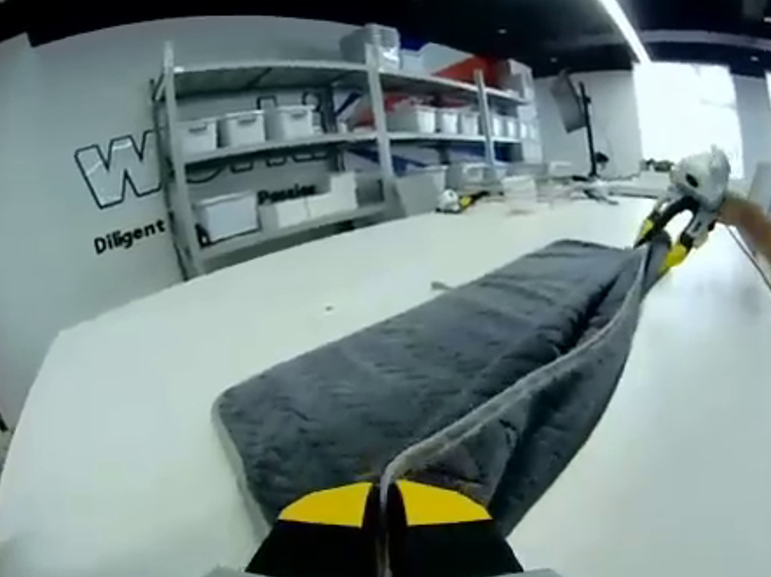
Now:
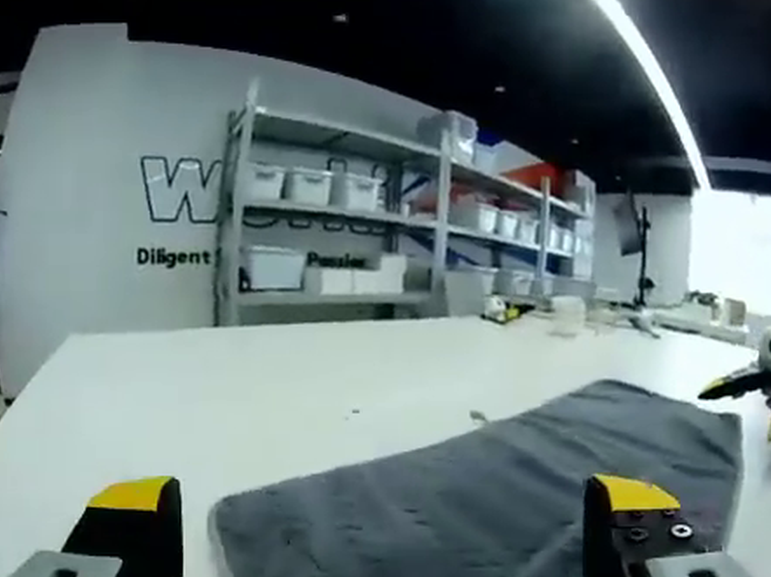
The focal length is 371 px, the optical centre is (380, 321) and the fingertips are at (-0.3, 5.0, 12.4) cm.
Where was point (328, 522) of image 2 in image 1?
[312, 385]
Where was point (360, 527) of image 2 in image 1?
[339, 383]
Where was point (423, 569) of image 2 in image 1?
[398, 402]
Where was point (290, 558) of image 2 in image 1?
[281, 418]
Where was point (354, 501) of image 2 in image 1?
[334, 366]
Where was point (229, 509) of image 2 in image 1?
[228, 399]
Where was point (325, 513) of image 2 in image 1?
[309, 380]
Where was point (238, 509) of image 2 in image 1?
[235, 396]
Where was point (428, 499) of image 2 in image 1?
[398, 352]
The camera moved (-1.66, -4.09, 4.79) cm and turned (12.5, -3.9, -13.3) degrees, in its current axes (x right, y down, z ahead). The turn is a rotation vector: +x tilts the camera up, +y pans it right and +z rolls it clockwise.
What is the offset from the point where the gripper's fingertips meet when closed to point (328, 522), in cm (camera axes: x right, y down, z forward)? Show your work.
Same point in image 1: (312, 385)
Lens distortion: too large to triangulate
Estimated depth ~ 24.7 cm
Right of the camera ~ -3.9 cm
Down from the camera ~ 15.0 cm
Offset = (right, down, depth) - fingertips = (-3.9, 15.0, 24.7) - (-0.3, 5.0, 12.4) = (-3.6, 10.0, 12.3) cm
Between the fingers? no
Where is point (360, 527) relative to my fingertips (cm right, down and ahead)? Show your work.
Same point in image 1: (339, 383)
Lens distortion: too large to triangulate
Estimated depth ~ 24.4 cm
Right of the camera ~ -1.5 cm
Down from the camera ~ 15.2 cm
Offset = (right, down, depth) - fingertips = (-1.5, 15.2, 24.4) - (-0.3, 5.0, 12.4) = (-1.2, 10.2, 12.0) cm
Between the fingers? no
